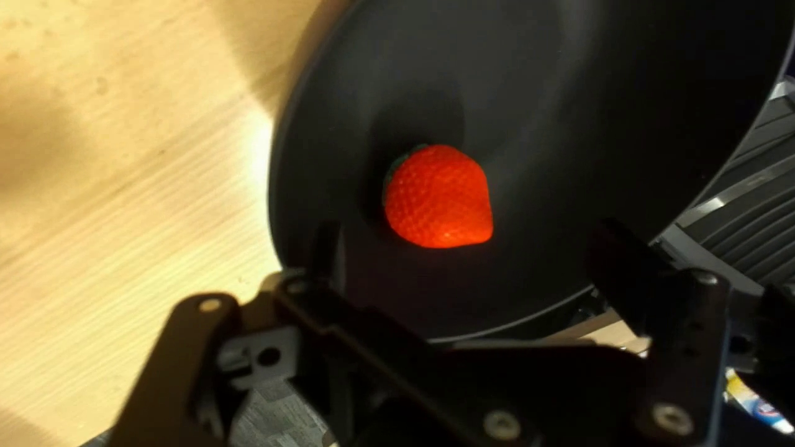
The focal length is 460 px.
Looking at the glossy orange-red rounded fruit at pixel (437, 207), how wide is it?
4 cm
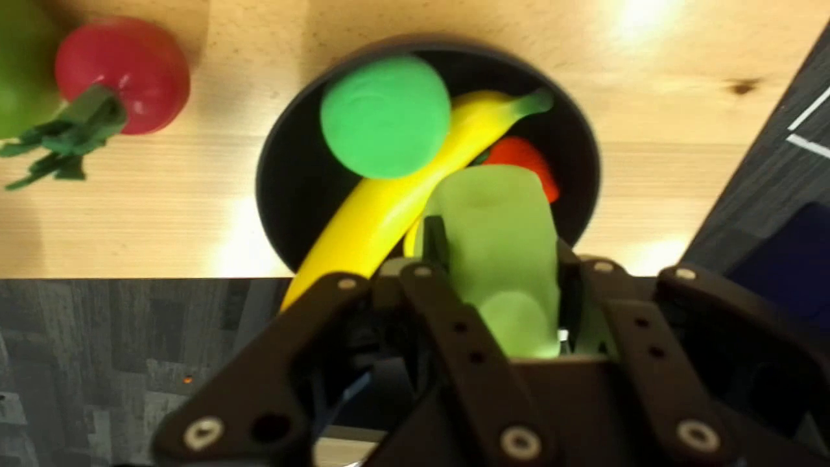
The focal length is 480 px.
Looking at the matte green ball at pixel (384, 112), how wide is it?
6 cm
